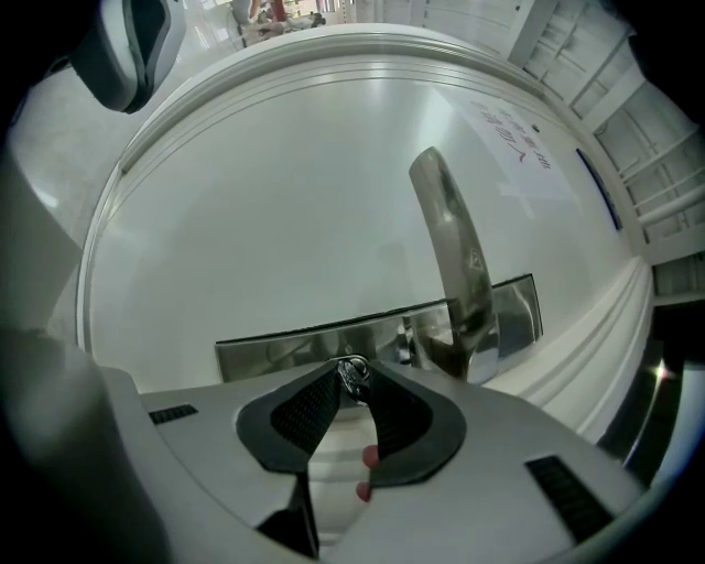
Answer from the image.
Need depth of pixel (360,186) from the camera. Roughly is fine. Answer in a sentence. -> It's roughly 0.15 m from the lens.
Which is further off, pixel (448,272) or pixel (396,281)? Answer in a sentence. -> That's pixel (396,281).
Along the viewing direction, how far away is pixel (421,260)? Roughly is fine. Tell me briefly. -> About 0.14 m.
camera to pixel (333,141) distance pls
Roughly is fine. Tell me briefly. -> 0.17 m or so.
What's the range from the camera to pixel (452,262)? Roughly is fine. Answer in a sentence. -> Its depth is about 0.07 m.
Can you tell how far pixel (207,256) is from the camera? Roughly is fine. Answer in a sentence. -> It's roughly 0.15 m from the lens.
